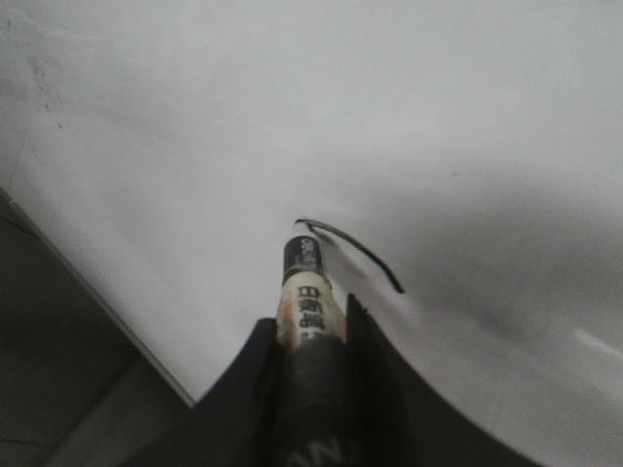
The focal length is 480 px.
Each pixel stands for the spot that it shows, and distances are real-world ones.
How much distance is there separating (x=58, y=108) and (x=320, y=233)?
27.2 centimetres

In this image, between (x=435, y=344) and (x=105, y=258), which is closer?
(x=435, y=344)

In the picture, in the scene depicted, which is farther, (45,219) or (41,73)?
(45,219)

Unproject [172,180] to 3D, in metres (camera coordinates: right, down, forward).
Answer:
(-0.077, -0.024, 0.274)

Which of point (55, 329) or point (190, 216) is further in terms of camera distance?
point (55, 329)

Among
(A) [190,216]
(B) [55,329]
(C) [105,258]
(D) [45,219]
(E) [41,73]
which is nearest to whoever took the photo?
(A) [190,216]

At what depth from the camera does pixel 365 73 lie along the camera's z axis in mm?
143

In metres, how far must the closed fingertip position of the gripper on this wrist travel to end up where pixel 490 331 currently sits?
0.062

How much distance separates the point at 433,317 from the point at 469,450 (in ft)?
0.332

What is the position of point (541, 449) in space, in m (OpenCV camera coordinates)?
(0.074, 0.072, 0.154)

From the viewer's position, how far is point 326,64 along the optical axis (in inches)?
5.99

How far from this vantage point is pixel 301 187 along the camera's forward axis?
0.189 m

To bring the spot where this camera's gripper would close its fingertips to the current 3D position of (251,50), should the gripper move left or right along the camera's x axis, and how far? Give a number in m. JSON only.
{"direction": "left", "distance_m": 0.024}

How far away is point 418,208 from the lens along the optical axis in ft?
0.489

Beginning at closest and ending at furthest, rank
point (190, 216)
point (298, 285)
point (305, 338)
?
point (305, 338), point (298, 285), point (190, 216)

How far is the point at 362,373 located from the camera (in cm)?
8.7

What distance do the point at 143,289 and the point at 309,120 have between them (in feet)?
0.939

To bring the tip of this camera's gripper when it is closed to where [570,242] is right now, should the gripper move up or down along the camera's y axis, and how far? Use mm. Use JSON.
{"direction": "up", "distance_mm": 27}

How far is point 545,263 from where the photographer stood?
12.6cm

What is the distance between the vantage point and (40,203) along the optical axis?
21.45 inches

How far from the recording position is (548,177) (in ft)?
0.380

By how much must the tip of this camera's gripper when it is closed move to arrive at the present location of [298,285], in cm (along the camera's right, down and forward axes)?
(-0.6, -1.5, 1.2)

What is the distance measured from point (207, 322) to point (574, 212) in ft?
0.856

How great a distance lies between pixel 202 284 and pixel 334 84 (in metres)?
0.190

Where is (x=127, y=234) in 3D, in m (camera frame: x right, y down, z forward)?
(-0.141, 0.010, 0.373)

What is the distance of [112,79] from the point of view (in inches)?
10.85

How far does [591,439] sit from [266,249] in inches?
5.74
